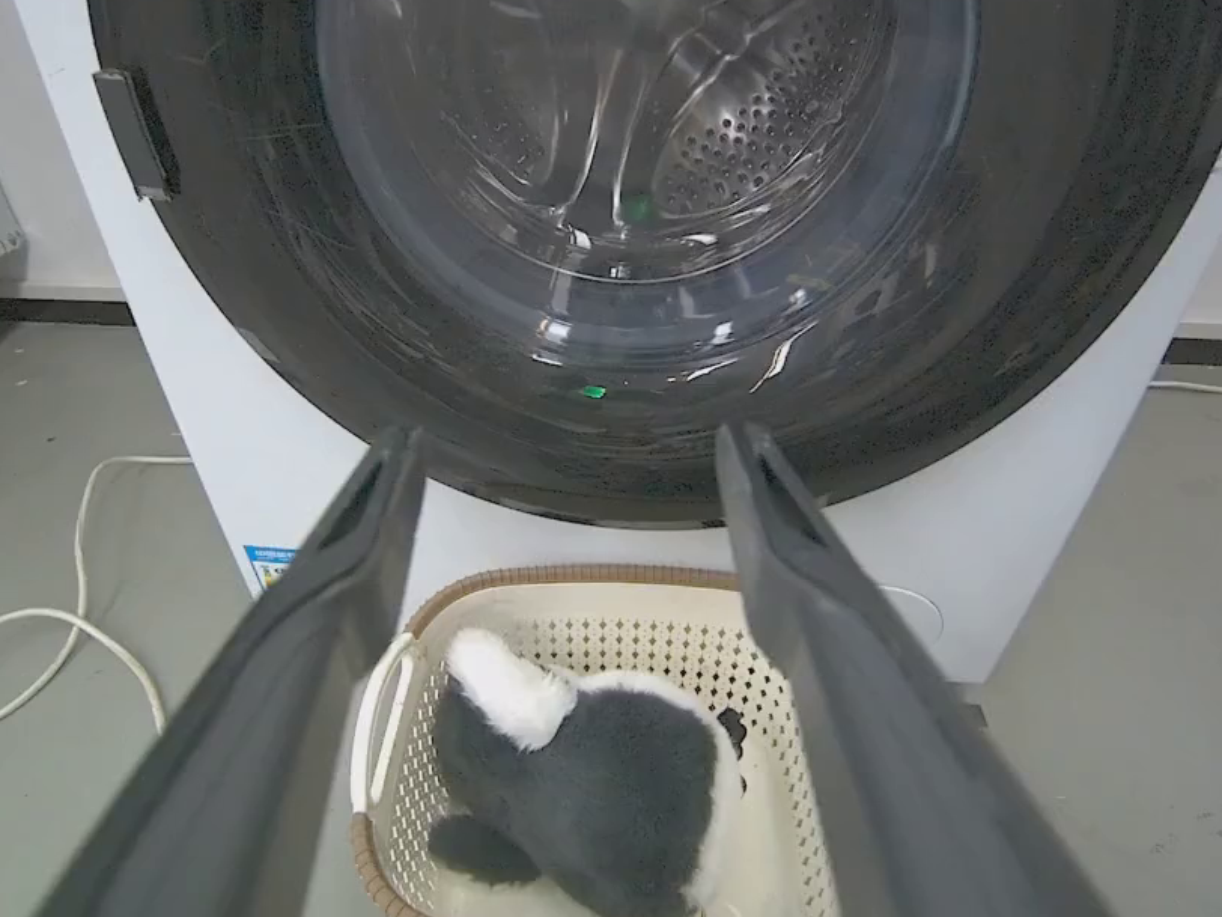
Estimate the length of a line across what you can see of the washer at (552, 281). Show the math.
Actual span ~ 59.7 cm
Edge pixels: (122, 281), (1194, 281)
Span in the image = 1194 - 122 = 1072 px
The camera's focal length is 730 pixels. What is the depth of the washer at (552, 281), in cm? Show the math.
Depth = focal length * actual span / span in the image = 730 * 59.7 / 1072 = 40.7 cm
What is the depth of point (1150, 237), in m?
0.308
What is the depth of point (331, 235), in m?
0.391
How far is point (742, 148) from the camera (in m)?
0.397
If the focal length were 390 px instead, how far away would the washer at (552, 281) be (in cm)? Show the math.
Depth = focal length * actual span / span in the image = 390 * 59.7 / 1072 = 21.7 cm
